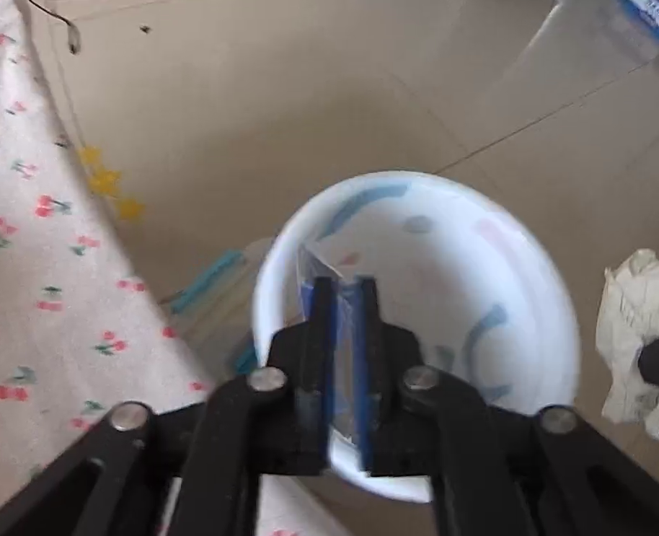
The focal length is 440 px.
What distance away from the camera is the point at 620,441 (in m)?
0.599

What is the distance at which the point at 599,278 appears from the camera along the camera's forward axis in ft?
2.432

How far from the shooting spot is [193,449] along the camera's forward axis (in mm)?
64

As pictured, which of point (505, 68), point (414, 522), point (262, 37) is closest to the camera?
point (414, 522)

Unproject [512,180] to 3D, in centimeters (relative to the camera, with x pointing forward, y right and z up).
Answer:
(78.8, 35.2, 15.8)

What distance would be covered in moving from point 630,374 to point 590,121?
113.1cm

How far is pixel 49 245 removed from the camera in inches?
7.13

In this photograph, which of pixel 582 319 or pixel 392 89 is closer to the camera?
pixel 582 319

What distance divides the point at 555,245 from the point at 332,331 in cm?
76.5

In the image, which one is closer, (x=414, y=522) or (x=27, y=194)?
(x=27, y=194)

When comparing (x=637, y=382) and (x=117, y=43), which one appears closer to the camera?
(x=637, y=382)

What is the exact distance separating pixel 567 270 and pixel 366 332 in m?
0.754

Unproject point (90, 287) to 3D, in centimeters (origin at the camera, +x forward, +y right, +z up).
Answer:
(18.1, -10.7, -1.3)

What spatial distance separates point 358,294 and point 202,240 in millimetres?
481

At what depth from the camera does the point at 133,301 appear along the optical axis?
18.5 cm

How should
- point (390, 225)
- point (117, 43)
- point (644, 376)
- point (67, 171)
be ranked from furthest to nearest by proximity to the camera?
point (117, 43)
point (390, 225)
point (67, 171)
point (644, 376)

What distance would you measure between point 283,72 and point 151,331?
675 mm

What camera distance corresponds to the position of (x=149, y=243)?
0.535 meters

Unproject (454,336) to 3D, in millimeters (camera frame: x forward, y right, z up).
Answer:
(359, 103, -60)

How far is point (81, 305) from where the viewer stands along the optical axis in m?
0.176

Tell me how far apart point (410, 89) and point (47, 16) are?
0.762m

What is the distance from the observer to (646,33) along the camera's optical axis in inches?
71.66

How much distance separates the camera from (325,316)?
0.338ft
